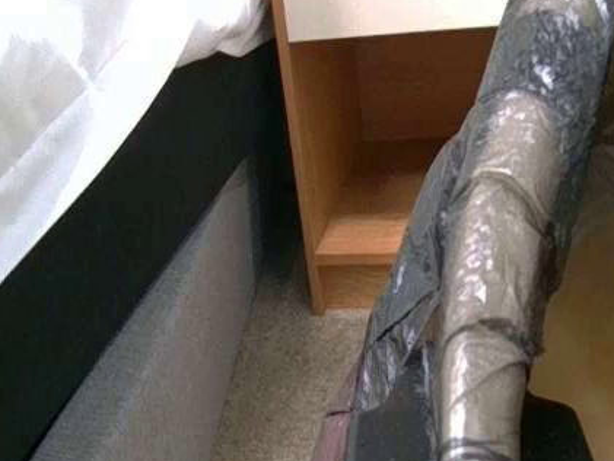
Input: Is the point at (417,6) or is the point at (148,215) the farther one from the camera?
Output: the point at (417,6)
Input: Is the point at (350,203) or is the point at (70,283) the farther one from the camera?
Output: the point at (350,203)
Input: Is the point at (286,206) or is the point at (207,107) the farther one from the camera?
Output: the point at (286,206)
Input: For this image, determine the depth of the point at (206,121).
Output: 71.8 centimetres
Input: Between the point at (350,203) and the point at (417,6), what's the distance?
Output: 26.2 centimetres
